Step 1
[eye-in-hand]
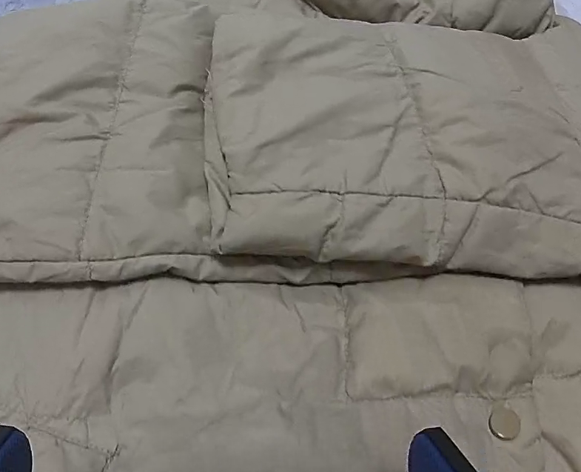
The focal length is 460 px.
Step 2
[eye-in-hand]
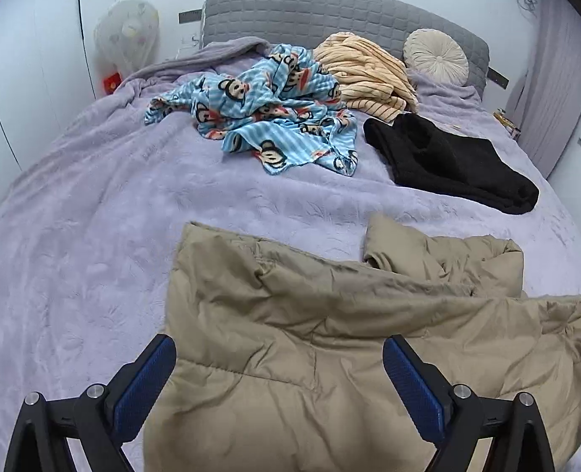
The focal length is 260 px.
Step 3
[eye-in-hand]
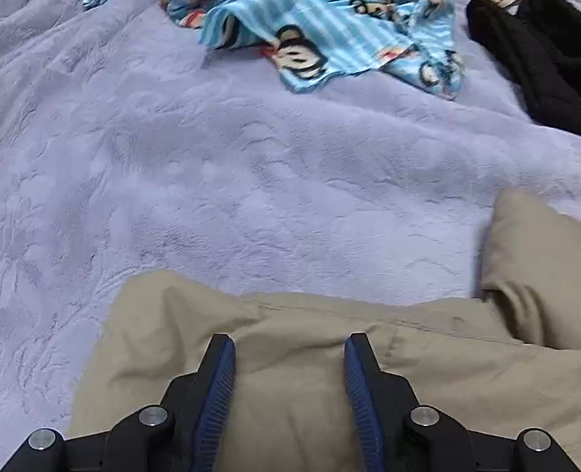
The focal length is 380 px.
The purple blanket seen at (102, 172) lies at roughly 0.25 meters from the camera.
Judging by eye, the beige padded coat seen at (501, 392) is 0.11 meters from the camera.
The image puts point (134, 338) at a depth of 0.12 meters.
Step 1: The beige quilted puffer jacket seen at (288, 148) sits 0.20 meters from the camera.
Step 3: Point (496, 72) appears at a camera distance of 0.34 meters.
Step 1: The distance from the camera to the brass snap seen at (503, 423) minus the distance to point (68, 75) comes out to -0.04 meters.
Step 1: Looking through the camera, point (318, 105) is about 0.21 meters away.
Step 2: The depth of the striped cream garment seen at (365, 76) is 0.66 meters.
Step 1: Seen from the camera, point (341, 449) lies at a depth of 0.15 meters.
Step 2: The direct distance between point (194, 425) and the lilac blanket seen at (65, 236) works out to 0.32 meters.
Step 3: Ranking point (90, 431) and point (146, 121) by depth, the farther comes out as point (146, 121).
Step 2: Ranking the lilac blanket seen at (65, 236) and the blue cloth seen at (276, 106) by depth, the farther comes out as the blue cloth.
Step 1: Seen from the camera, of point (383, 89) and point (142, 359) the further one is point (383, 89).
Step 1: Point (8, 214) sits 0.17 meters from the camera.
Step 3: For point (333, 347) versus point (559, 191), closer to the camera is point (333, 347).
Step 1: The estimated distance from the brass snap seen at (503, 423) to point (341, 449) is 0.07 meters.
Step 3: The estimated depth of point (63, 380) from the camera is 0.17 meters.
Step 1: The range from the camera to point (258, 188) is 0.19 meters.
